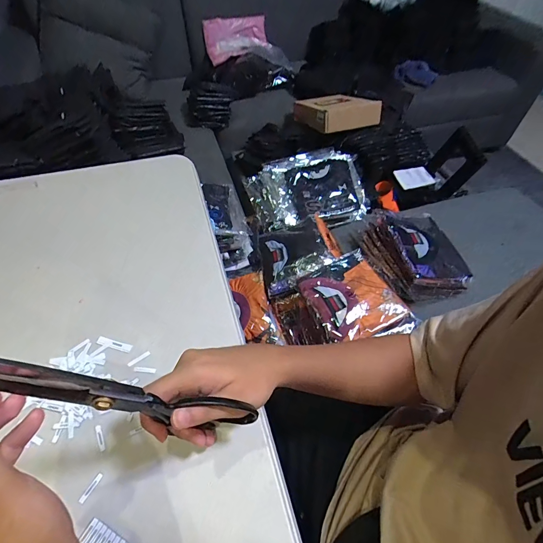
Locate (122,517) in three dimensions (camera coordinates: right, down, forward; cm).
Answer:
(-13.7, 22.8, 30.7)

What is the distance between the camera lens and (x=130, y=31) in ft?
4.52

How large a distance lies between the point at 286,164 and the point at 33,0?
3.899 ft

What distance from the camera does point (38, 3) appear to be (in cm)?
125.6

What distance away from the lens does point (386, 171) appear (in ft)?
4.03

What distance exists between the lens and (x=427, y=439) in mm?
408

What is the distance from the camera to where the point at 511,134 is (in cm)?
184.9

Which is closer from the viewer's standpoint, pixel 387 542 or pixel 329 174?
pixel 387 542

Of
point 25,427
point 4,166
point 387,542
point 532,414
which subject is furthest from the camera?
point 4,166

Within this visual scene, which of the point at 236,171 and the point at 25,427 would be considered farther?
the point at 236,171

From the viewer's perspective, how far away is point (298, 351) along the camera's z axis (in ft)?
1.24

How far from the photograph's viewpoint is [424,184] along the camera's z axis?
48.55 inches

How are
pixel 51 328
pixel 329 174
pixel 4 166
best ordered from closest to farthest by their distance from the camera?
1. pixel 51 328
2. pixel 4 166
3. pixel 329 174

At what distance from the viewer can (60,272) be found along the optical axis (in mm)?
474

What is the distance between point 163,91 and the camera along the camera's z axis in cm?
144.3

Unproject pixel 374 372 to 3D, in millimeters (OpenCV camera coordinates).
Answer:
(128, 126, 414)

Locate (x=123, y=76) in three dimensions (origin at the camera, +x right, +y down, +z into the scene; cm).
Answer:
(-60.9, -80.5, 136.9)

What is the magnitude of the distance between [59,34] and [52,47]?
56 mm

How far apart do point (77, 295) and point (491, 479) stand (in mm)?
520

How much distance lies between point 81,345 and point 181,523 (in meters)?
0.23

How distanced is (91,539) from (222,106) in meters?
1.31

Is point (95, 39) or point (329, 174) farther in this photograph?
point (95, 39)

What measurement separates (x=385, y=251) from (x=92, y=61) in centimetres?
135.0
